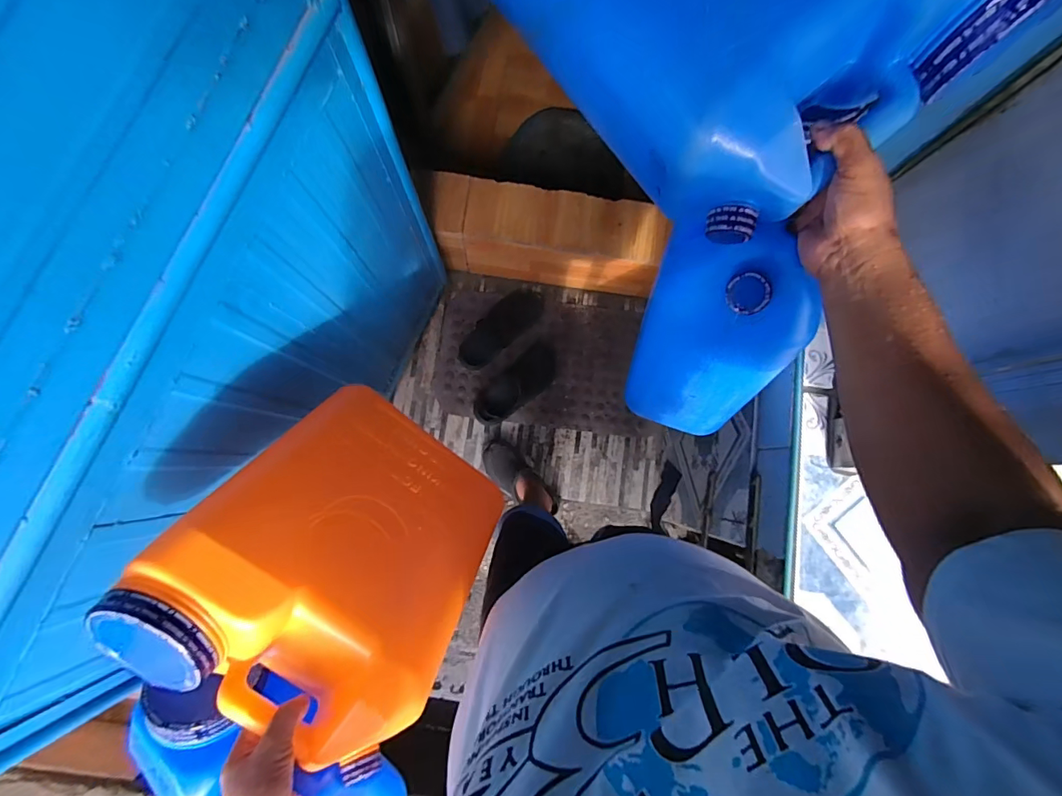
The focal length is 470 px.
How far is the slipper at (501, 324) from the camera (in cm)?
133.7
